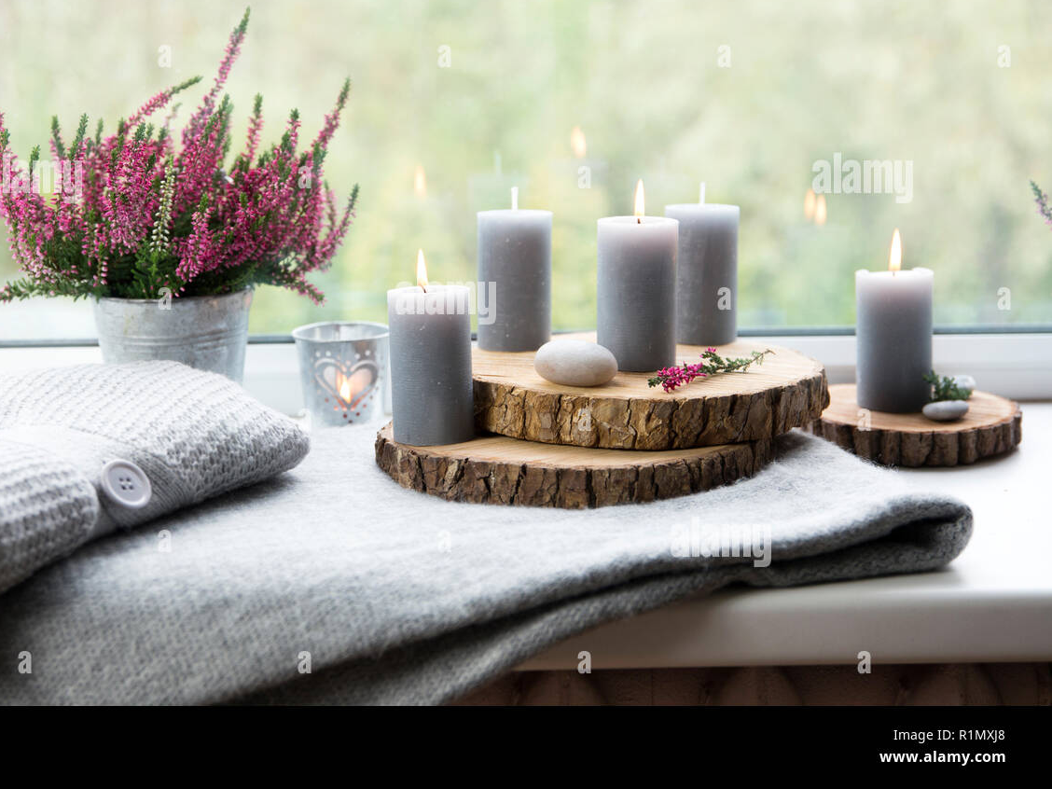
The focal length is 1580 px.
For my lab report, what is the width of the lit candle seen at (430, 362)? Answer in centimetres. Number only.
5.2

longest dimension the lit candle seen at (430, 362)
Answer in centimetres. Number only.
13.0

I'd like to know the width of the unlit candle seen at (514, 279). Answer in centimetres. Number only.
5.3

Determine the physical width of the grey pillar candle seen at (893, 337). Answer in centimetres. Number only.
5.6

